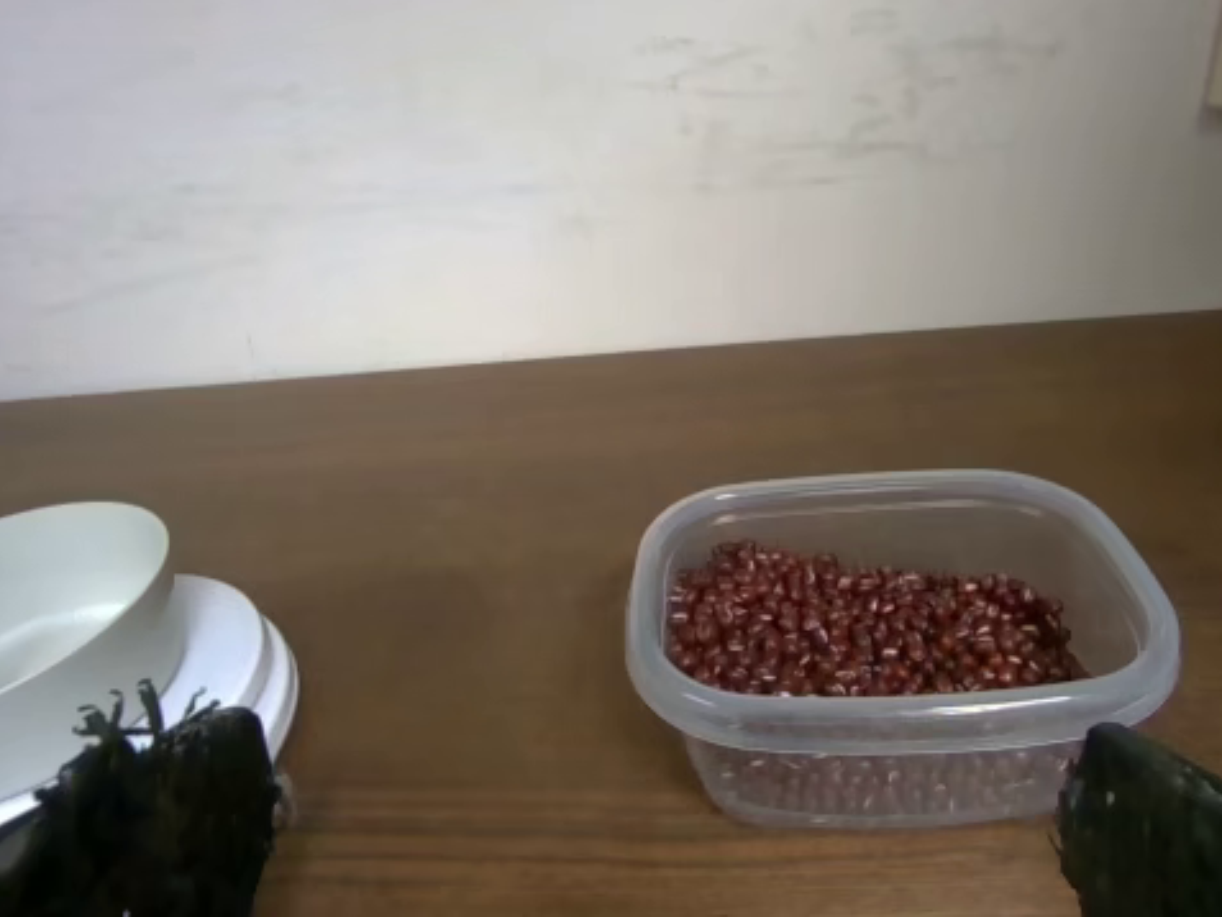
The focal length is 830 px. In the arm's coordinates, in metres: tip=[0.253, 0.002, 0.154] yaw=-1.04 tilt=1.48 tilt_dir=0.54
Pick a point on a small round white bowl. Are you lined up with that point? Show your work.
Small round white bowl: at (24, 623)
Going straight down, the gripper lands: below the image
Offset right in the image ≈ -0.275 m
Offset up in the image ≈ 0.183 m
Image right, in the arm's axes = (cos(yaw), sin(yaw)) = (cos(-1.04), sin(-1.04)) = (0.506, -0.862)
Image up, in the arm's axes = (-sin(yaw), cos(yaw)) = (0.862, 0.506)
Move = offset right × image right + offset up × image up = -0.275 × (0.506, -0.862) + 0.183 × (0.862, 0.506) = (0.019, 0.330) m
Goal = tip + move = (0.253, 0.002) + (0.019, 0.330) = (0.272, 0.332) m
Distance to move = √(0.019² + 0.330²) = 0.331 m
Lined up (within 0.02 m)? 0.331 ≥ 0.02, so no
